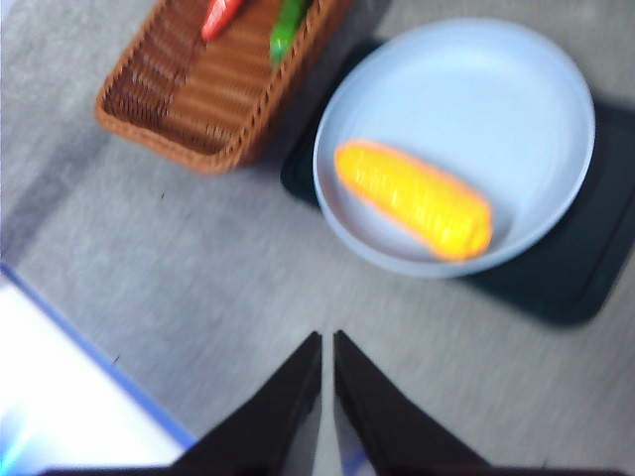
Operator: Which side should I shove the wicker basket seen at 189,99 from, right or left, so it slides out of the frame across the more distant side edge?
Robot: Left
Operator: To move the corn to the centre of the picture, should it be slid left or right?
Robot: Left
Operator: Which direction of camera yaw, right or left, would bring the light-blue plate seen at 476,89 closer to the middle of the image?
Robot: Right
